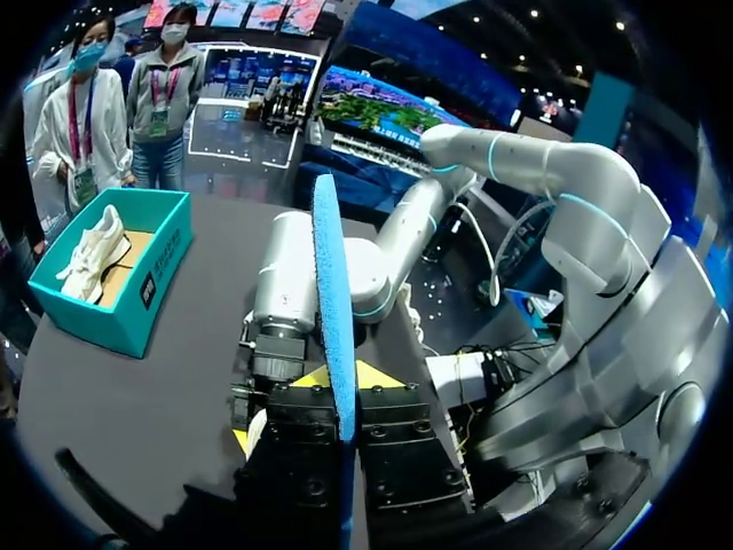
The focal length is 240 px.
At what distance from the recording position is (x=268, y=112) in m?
4.278

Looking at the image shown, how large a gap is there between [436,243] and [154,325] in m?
2.814

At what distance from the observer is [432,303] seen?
202.0 cm

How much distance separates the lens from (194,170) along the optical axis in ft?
8.175

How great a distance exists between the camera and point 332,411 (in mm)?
75

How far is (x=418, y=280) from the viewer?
219.8 cm

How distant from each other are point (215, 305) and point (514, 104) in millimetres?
3093

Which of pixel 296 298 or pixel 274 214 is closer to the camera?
pixel 296 298

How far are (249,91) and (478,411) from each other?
6301 mm

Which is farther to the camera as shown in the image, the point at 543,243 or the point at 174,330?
the point at 174,330

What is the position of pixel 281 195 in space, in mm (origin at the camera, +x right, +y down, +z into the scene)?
(-923, -943, 2689)

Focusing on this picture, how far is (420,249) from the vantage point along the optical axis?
0.459 meters

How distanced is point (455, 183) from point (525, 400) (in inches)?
26.04

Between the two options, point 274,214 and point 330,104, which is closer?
point 274,214

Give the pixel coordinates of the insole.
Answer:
(335, 311)

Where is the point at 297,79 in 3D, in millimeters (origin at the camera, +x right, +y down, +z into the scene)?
(-1334, -4238, 3894)

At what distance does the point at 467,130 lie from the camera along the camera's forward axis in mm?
398

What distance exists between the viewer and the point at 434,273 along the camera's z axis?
2396 millimetres
